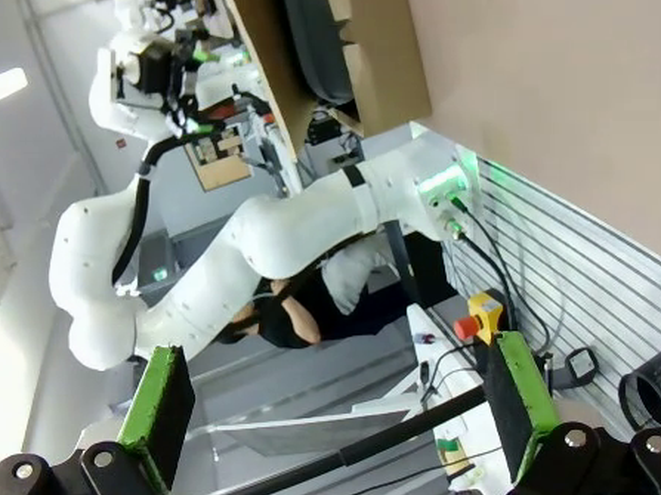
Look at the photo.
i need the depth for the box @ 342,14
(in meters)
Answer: 0.506m
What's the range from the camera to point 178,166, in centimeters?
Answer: 523.7cm
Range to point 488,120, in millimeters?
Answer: 477mm
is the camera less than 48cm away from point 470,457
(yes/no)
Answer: no
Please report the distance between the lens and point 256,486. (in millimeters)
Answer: 579mm
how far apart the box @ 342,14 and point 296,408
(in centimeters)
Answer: 364.7cm
